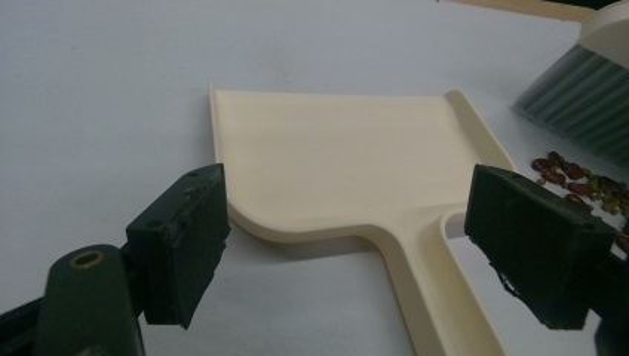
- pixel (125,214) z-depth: 139 mm
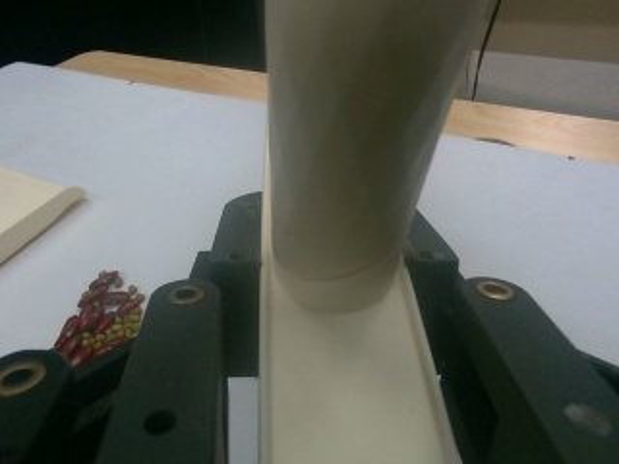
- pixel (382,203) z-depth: 71 mm
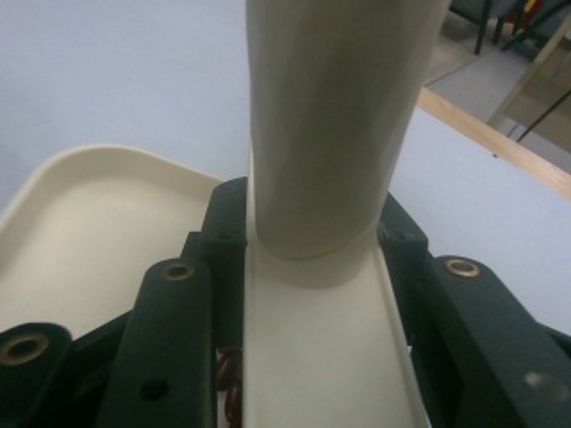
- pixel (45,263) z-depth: 139 mm
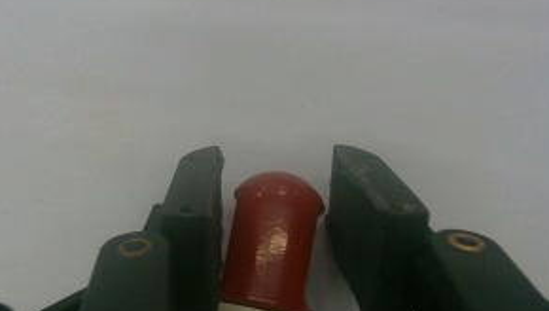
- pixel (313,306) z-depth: 100 mm
